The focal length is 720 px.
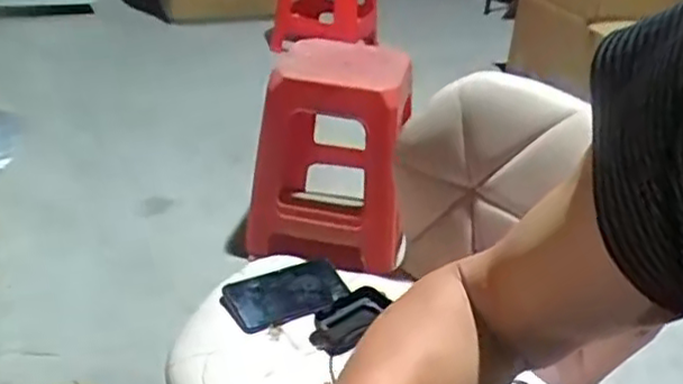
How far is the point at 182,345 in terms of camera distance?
86.1cm

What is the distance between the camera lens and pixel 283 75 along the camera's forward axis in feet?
4.82

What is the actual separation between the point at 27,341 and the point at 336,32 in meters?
1.31

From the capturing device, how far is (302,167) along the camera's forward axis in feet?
5.87

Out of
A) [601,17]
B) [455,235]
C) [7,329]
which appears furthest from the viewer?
[601,17]

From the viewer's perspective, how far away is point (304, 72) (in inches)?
59.33

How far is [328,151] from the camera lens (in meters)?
1.75

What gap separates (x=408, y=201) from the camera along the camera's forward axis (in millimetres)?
942

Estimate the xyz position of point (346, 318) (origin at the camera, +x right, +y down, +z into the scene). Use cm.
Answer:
(0.6, 15.9, 91.2)

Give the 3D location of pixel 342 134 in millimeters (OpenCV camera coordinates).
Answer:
(2, -157, 1962)

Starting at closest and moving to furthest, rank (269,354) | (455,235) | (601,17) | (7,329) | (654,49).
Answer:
(654,49)
(269,354)
(455,235)
(7,329)
(601,17)

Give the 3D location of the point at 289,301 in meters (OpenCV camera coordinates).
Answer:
(-0.066, 0.139, 0.917)

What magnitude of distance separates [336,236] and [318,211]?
0.08 metres

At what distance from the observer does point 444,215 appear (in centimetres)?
96.1

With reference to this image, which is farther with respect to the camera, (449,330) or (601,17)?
(601,17)

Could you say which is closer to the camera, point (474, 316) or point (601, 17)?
point (474, 316)

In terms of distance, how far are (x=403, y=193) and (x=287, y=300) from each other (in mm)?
202

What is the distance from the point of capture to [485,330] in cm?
40.3

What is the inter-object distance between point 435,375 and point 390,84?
1204mm

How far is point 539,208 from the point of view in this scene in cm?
40.4

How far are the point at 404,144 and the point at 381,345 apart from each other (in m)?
0.52

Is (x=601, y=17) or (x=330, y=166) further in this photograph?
(x=601, y=17)

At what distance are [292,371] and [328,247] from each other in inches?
34.70
